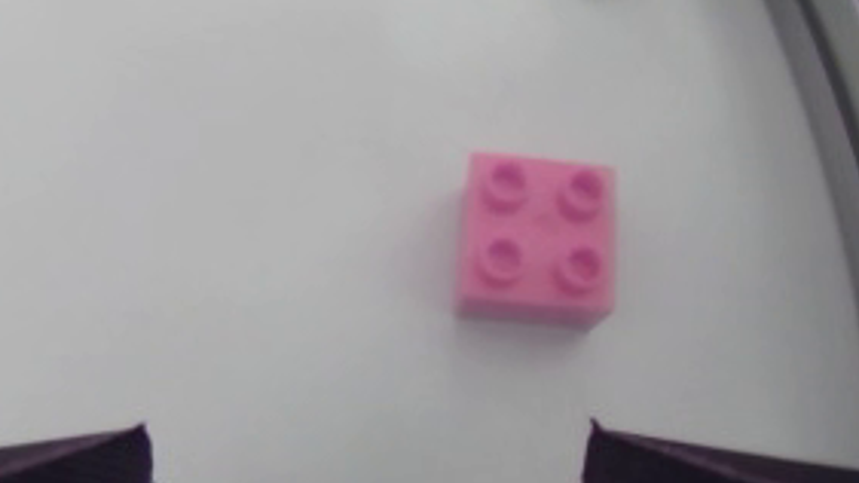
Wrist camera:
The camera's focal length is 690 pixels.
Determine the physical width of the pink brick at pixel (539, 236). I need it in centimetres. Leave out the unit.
3.2
